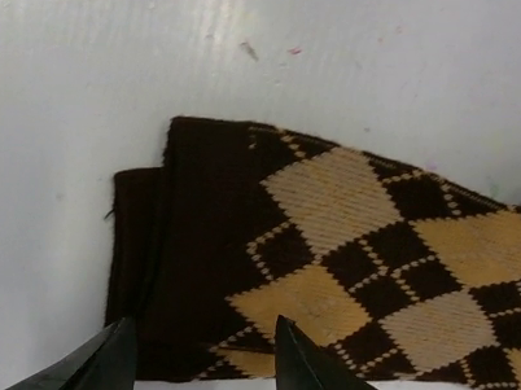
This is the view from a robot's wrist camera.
Question: what's the forward distance to the fabric at (425,280) from the fingertips along the gripper's axis
Report lengths in mm.
Answer: 33 mm

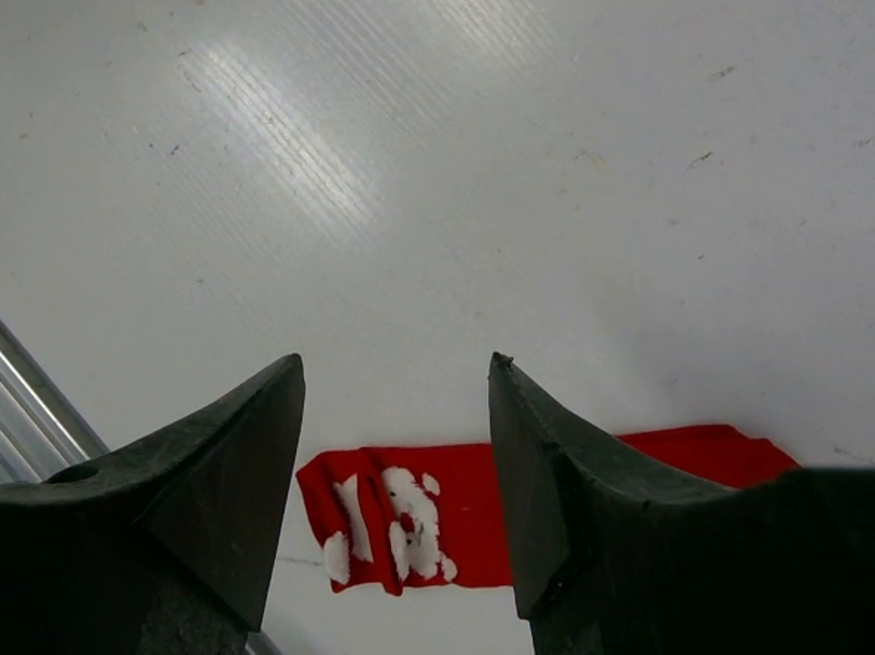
Question: what's the forward distance to the fabric at (400,518) from the fingertips along the gripper's axis
Report lengths in mm.
Answer: 29 mm

